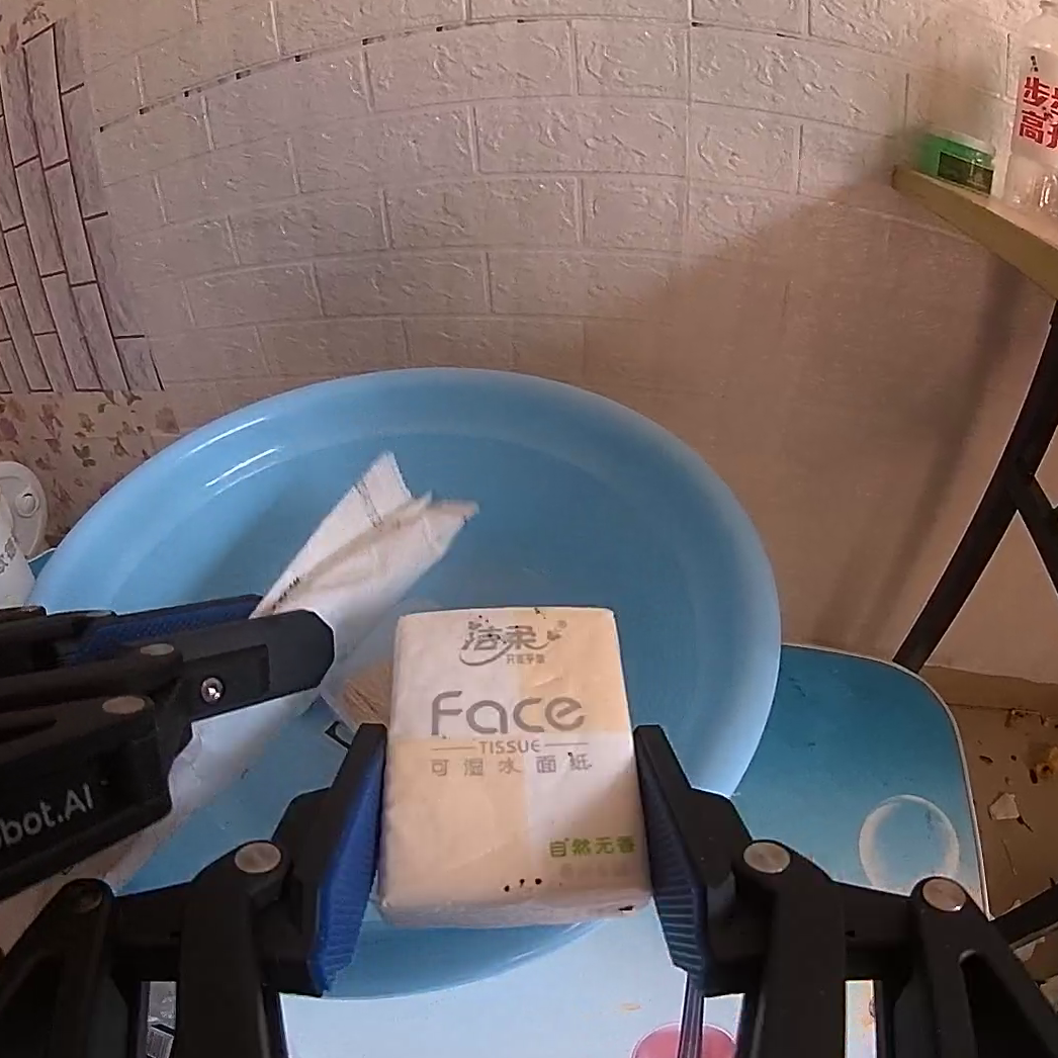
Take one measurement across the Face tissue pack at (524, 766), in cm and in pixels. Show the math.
Actual size ≈ 4.5 cm
Endpoints: (386, 770), (634, 763)
Size in pixels = √((634 − 386)² + (770 − 763)²) = 248 px
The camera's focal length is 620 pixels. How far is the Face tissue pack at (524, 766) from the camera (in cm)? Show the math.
Distance from the camera = focal length × actual size / size in pixels = 620 × 4.5 / 248 = 11.2 cm
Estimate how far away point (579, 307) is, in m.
0.577
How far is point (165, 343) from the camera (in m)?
0.713
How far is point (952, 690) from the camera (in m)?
0.806
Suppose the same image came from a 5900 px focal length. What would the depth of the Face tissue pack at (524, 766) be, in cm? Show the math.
Distance from the camera = focal length × actual size / size in pixels = 5900 × 4.5 / 248 = 107.1 cm
